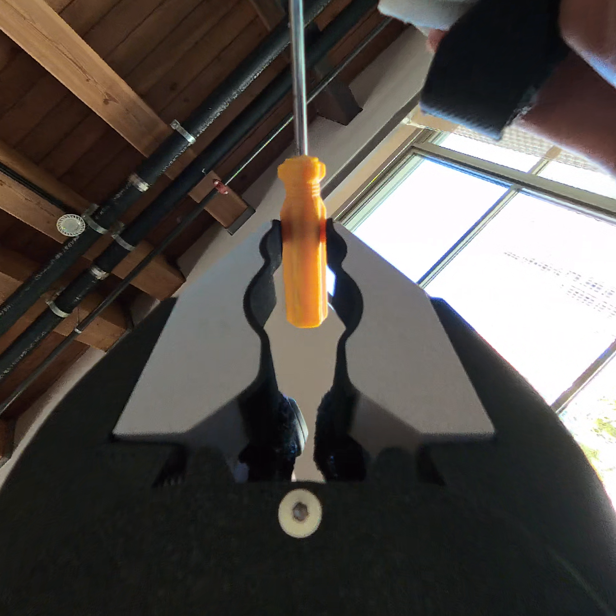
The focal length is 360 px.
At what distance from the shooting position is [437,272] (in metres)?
1.953

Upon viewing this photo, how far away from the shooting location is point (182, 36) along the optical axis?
1.971 meters

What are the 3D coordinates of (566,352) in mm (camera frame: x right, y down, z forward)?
(1052, 160, 1518)

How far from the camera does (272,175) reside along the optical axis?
2649 millimetres

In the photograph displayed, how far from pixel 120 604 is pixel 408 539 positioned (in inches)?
1.38

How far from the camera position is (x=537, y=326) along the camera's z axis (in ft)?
5.282

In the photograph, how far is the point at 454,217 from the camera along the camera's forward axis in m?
2.063

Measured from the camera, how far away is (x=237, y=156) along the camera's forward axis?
2.517 meters

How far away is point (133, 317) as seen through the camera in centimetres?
279.8

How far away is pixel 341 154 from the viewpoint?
2.301 m

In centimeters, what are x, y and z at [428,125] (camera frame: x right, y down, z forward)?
(75.7, -116.2, 214.0)

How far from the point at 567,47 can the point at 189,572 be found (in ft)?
0.403

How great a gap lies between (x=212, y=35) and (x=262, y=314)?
103.83 inches

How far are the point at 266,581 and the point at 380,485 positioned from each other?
0.062 ft

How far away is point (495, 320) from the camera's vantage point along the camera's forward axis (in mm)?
1713

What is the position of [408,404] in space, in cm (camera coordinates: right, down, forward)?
(1.9, 1.7, 7.1)
